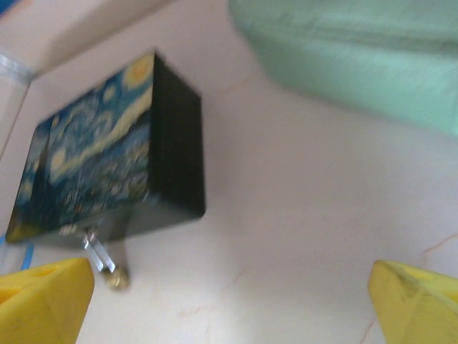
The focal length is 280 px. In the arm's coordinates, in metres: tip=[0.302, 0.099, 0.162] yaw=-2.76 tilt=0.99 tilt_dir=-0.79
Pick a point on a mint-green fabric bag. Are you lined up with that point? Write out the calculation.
Mint-green fabric bag: at (382, 56)
Spot straight below the gripper: (332, 284)
Offset right in the picture ≈ 0.064 m
Offset up in the picture ≈ 0.127 m
Picture right, in the arm's axes = (cos(yaw), sin(yaw)) = (cos(-2.76), sin(-2.76)) = (-0.928, -0.372)
Picture up, in the arm's axes = (-sin(yaw), cos(yaw)) = (0.372, -0.928)
Move = offset right × picture right + offset up × picture up = 0.064 × (-0.928, -0.372) + 0.127 × (0.372, -0.928) = (-0.012, -0.142) m
Goal = tip + move = (0.302, 0.099) + (-0.012, -0.142) = (0.290, -0.043) m
Length of the move = √((-0.012)² + (-0.142)²) = 0.143 m
Lined up (within 0.02 m)? 0.143 ≥ 0.02, so no
